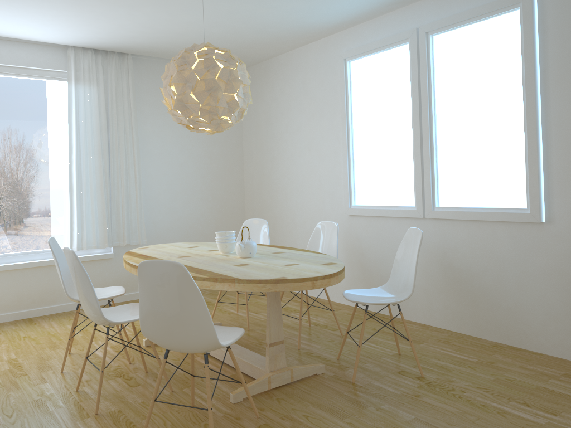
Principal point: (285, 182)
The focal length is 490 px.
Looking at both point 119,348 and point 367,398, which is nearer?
point 367,398

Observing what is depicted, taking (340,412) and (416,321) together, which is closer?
(340,412)

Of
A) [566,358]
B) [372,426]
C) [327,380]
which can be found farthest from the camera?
[566,358]

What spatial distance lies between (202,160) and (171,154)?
1.34 feet

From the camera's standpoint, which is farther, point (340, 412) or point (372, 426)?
point (340, 412)

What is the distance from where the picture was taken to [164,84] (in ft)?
10.9

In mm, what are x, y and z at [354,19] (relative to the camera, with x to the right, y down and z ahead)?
(636, -1495, 4522)

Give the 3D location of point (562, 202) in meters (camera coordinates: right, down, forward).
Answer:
(1.82, 0.13, 3.24)

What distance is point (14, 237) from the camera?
4.84m

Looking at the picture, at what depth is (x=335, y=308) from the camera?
477 centimetres

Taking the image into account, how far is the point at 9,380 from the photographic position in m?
3.21

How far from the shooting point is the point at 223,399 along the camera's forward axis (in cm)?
282

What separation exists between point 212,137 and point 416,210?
9.54 feet

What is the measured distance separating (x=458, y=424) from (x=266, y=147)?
4002mm

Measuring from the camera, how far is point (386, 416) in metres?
2.55

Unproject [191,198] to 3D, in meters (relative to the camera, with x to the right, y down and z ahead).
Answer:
(-1.12, 0.19, 5.90)

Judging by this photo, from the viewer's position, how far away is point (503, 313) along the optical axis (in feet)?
11.8

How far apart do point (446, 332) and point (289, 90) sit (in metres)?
3.02

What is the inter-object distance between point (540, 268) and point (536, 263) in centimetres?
4

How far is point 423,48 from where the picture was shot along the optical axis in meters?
4.02

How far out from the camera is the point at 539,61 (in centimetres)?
334

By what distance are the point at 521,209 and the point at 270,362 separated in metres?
2.00

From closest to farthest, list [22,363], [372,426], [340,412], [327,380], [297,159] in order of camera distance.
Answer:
[372,426] < [340,412] < [327,380] < [22,363] < [297,159]
